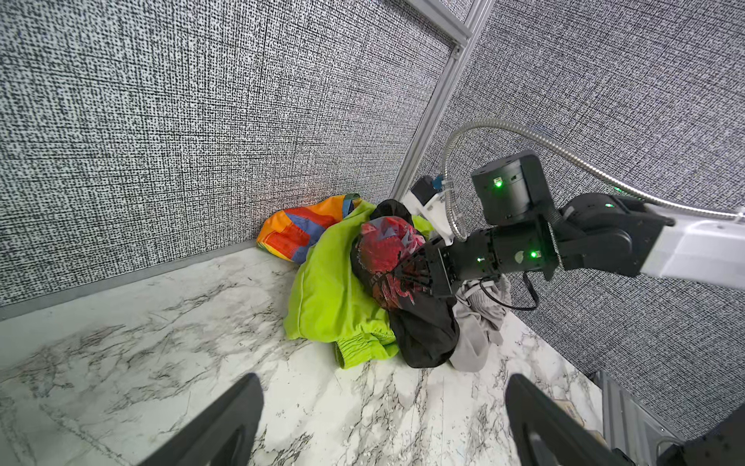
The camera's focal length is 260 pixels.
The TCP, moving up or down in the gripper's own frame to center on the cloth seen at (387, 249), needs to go 11 cm down.
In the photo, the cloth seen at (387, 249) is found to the right of the gripper.
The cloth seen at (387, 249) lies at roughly 41 cm from the camera.
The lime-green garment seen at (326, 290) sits 33 cm from the gripper's fingertips.
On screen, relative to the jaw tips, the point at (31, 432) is lower.
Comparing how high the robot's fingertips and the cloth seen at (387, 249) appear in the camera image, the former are lower.
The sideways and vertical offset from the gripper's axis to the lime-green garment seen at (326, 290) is 8 cm to the left and 16 cm down.
